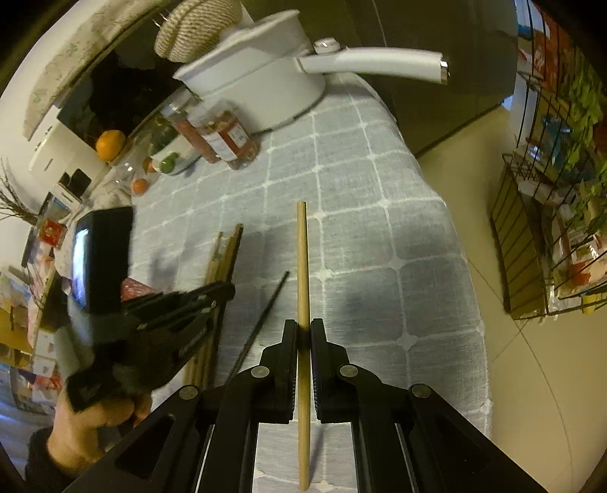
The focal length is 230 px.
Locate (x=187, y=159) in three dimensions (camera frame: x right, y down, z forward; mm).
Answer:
(-228, -208, 379)

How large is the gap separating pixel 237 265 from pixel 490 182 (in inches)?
27.22

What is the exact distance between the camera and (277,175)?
0.985 feet

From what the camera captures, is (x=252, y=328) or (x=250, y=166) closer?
(x=252, y=328)

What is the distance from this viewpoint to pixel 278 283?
0.24m

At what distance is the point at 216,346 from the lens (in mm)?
240

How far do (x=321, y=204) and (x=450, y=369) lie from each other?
0.694 ft

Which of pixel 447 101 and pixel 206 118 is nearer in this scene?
pixel 206 118

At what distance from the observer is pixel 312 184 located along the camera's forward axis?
0.27 m

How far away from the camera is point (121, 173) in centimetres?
40.5

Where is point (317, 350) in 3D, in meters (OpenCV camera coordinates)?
(0.005, 0.034, 0.089)

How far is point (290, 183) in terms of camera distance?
0.938 ft

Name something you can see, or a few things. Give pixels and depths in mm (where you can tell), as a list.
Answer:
- wooden chopstick (302, 266): 138 mm
- wooden chopsticks (228, 250): 279 mm
- long handle (379, 62)
- wire rack (550, 228)

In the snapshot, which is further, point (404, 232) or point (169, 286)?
point (169, 286)

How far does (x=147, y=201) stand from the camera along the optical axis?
0.43 m

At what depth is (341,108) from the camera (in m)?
0.31

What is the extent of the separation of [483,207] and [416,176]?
43.3 centimetres

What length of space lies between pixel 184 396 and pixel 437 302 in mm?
191
